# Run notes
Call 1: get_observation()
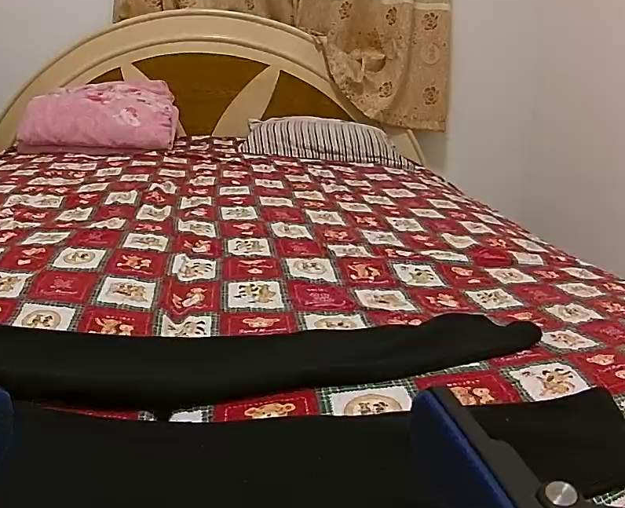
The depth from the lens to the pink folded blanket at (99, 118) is 1.5 meters.
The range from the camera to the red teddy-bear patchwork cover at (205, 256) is 0.8 meters.
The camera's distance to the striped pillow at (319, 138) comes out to 1.7 meters.
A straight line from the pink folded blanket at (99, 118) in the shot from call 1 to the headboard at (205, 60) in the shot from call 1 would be 0.6 meters long.
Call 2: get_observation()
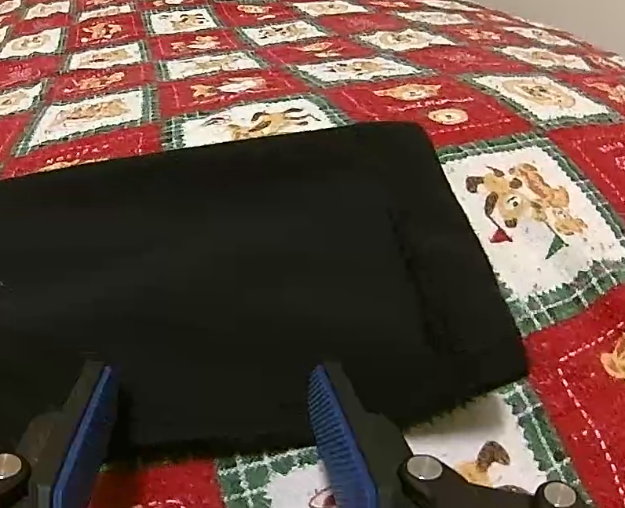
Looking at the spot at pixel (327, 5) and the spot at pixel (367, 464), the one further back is the spot at pixel (327, 5).
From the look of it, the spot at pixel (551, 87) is 0.3 meters from the camera.
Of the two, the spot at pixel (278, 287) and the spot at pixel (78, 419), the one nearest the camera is the spot at pixel (78, 419).
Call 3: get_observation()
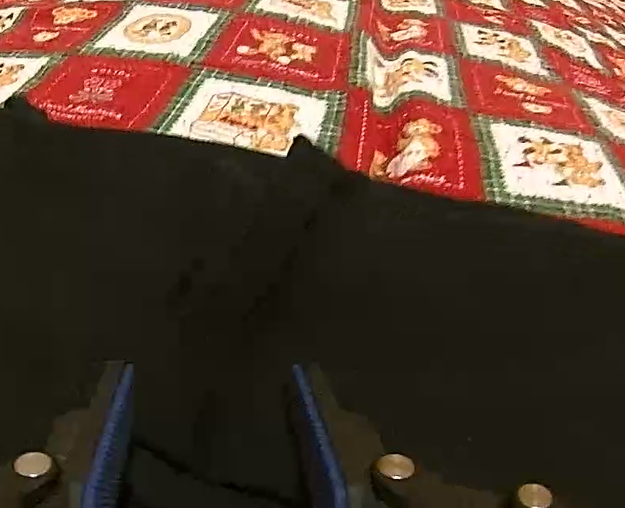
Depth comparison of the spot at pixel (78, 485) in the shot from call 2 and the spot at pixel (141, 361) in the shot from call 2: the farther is the spot at pixel (141, 361) in the shot from call 2.
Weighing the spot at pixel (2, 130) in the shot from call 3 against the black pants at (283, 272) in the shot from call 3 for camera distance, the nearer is the black pants at (283, 272) in the shot from call 3.
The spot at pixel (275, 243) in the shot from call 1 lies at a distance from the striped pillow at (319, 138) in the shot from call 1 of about 1.0 meters.
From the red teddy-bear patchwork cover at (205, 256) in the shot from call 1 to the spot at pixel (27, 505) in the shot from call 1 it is 0.5 meters.
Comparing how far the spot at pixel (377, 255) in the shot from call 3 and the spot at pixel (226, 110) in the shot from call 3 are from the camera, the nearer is the spot at pixel (377, 255) in the shot from call 3.
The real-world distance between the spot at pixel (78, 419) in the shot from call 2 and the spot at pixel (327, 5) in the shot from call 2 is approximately 0.6 meters.
